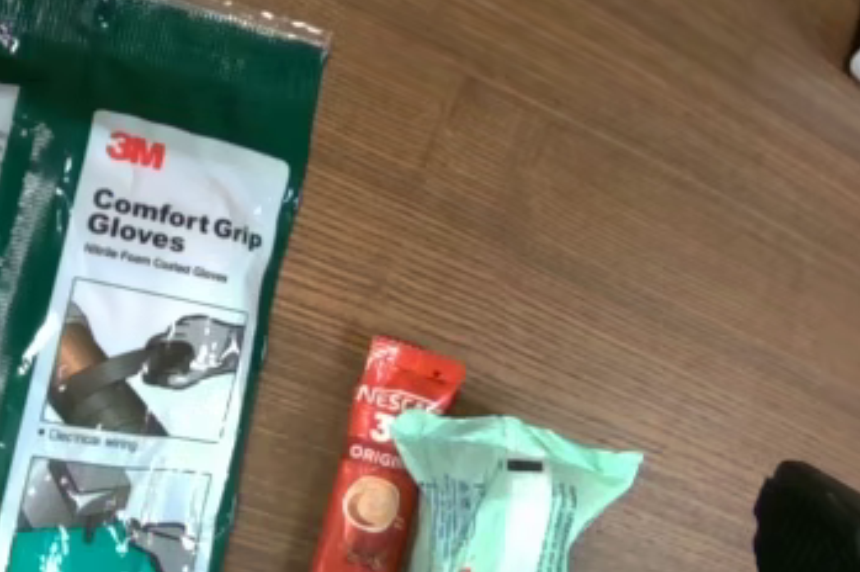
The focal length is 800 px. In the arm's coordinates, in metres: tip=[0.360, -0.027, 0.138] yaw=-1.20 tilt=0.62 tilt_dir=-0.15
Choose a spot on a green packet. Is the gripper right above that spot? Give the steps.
Green packet: at (33, 176)
Spot straight below the gripper: (182, 383)
Offset right in the picture: about -0.041 m
Offset up in the picture: about 0.056 m
Picture right, in the arm's axes = (cos(yaw), sin(yaw)) = (cos(-1.20), sin(-1.20)) = (0.362, -0.932)
Picture up, in the arm's axes = (-sin(yaw), cos(yaw)) = (0.932, 0.362)
Move = offset right * picture right + offset up * picture up = -0.041 * (0.362, -0.932) + 0.056 * (0.932, 0.362) = (0.037, 0.058) m
Target = tip + move = (0.360, -0.027) + (0.037, 0.058) = (0.397, 0.031) m
Length of the move = sqrt(0.037^2 + 0.058^2) = 0.069 m
Lined up (within 0.02 m)? 0.069 >= 0.02, so no
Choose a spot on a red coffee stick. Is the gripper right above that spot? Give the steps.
Red coffee stick: at (410, 375)
Spot straight below the gripper: (182, 383)
Offset right in the picture: about 0.072 m
Offset up in the picture: about 0.000 m
Picture right, in the arm's axes = (cos(yaw), sin(yaw)) = (cos(-1.20), sin(-1.20)) = (0.362, -0.932)
Picture up, in the arm's axes = (-sin(yaw), cos(yaw)) = (0.932, 0.362)
Move = offset right * picture right + offset up * picture up = 0.072 * (0.362, -0.932) + 0.000 * (0.932, 0.362) = (0.026, -0.067) m
Target = tip + move = (0.360, -0.027) + (0.026, -0.067) = (0.386, -0.094) m
Length of the move = sqrt(0.026^2 + (-0.067)^2) = 0.072 m
Lined up (within 0.02 m)? 0.072 >= 0.02, so no
